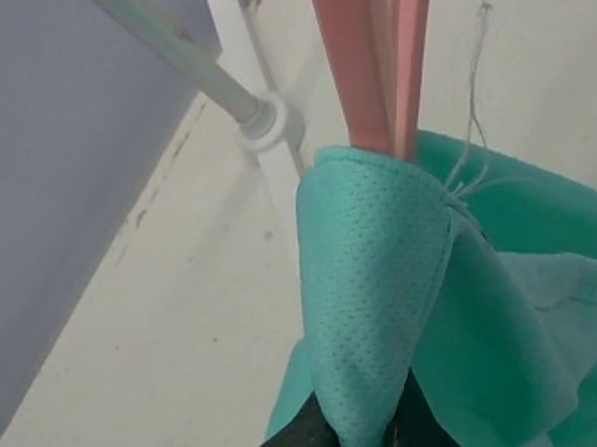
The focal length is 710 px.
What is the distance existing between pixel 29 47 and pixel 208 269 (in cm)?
23.3

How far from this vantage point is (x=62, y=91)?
2.191 ft

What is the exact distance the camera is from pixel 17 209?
681mm

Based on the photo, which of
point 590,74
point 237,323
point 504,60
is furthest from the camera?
point 237,323

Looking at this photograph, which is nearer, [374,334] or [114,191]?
[374,334]

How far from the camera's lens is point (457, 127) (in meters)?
0.547

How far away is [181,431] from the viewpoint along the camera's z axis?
597 millimetres

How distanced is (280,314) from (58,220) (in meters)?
0.261

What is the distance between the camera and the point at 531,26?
1.772ft

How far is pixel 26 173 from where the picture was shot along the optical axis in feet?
2.210

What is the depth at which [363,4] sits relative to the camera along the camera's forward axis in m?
0.090

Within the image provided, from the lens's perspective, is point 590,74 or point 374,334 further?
point 590,74

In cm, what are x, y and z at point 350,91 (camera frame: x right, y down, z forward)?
(0.8, -2.0, 10.7)

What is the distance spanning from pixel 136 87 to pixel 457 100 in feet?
1.052

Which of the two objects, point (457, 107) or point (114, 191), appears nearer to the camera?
point (457, 107)

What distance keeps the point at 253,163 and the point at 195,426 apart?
0.768ft

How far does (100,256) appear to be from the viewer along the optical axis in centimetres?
71.7

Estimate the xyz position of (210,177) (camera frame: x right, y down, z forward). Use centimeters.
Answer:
(-7.8, -4.1, 67.1)

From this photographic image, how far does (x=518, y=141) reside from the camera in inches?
20.26

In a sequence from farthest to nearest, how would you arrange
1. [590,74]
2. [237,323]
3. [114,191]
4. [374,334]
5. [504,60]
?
[114,191]
[237,323]
[504,60]
[590,74]
[374,334]

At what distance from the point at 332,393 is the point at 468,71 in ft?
1.617

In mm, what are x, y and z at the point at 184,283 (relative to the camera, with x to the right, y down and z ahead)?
(-99, 55, 646)

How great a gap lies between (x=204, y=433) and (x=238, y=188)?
0.215 meters
